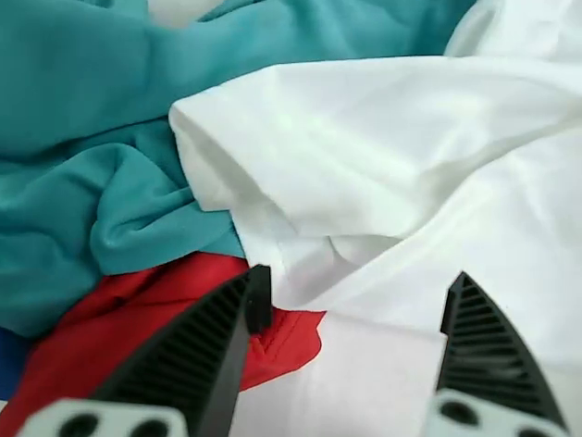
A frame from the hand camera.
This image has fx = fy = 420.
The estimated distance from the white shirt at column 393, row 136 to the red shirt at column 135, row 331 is 0.13 meters.
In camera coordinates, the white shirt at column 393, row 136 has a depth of 0.18 meters.
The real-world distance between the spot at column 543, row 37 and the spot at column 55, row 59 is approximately 0.20 meters.
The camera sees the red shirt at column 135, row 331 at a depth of 0.17 meters.
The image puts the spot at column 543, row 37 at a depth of 0.18 meters.
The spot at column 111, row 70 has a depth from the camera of 0.16 meters.
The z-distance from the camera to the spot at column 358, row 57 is 0.17 meters.
